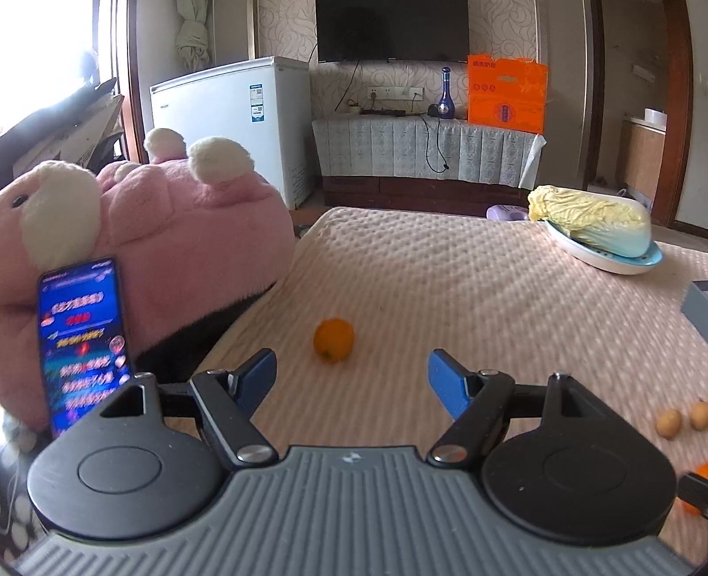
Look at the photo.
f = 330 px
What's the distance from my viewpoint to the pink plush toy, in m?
about 0.233 m
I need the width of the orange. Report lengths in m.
about 0.031 m
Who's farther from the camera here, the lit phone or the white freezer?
the white freezer
